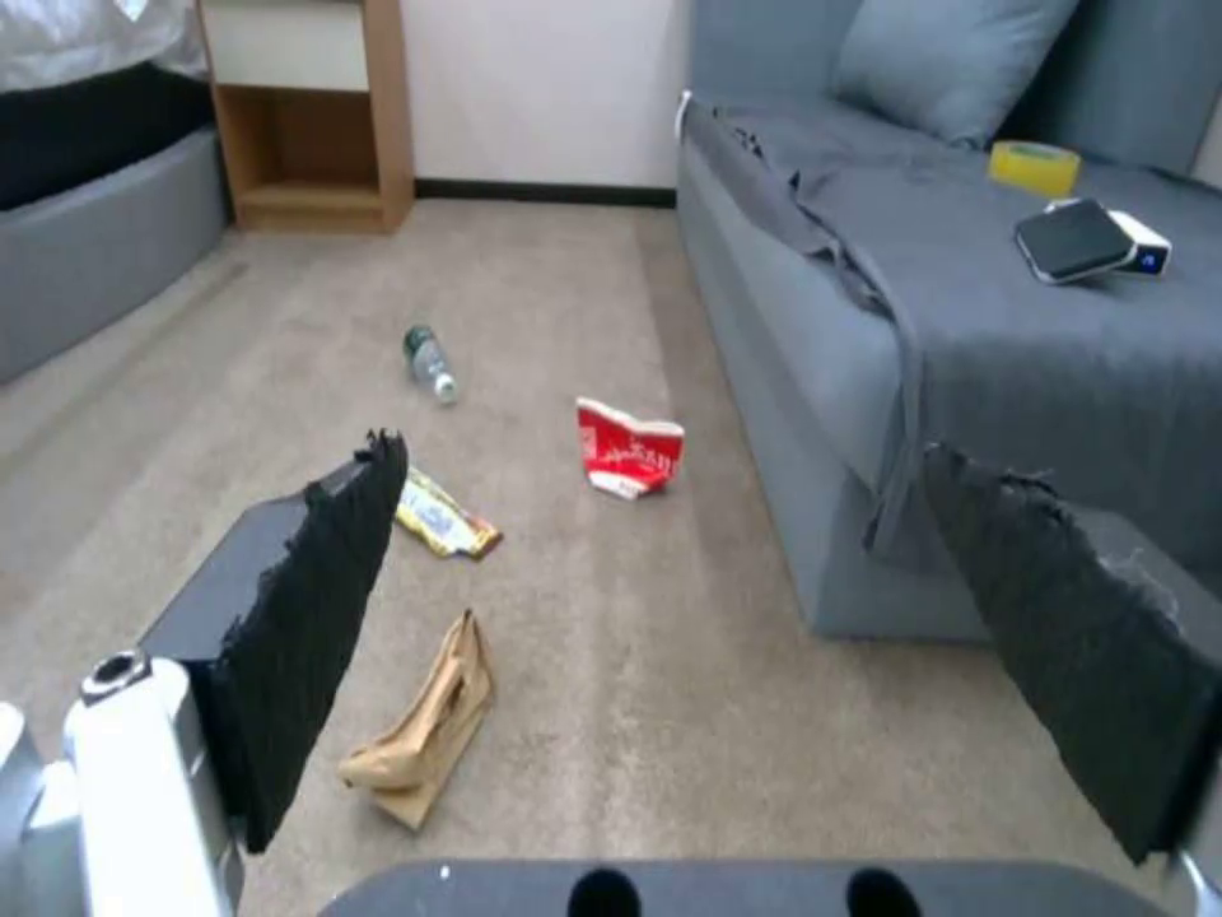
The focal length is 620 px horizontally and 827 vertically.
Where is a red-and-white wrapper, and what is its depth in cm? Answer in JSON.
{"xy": [630, 454], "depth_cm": 89.2}
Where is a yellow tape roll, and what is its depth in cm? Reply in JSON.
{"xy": [1045, 170], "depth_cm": 90.0}
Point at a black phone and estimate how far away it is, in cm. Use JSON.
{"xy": [1071, 243], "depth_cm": 65.5}
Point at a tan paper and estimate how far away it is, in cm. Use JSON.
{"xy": [405, 766], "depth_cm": 51.3}
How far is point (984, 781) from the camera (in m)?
0.595
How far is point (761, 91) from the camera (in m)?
1.695
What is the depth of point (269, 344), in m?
1.175
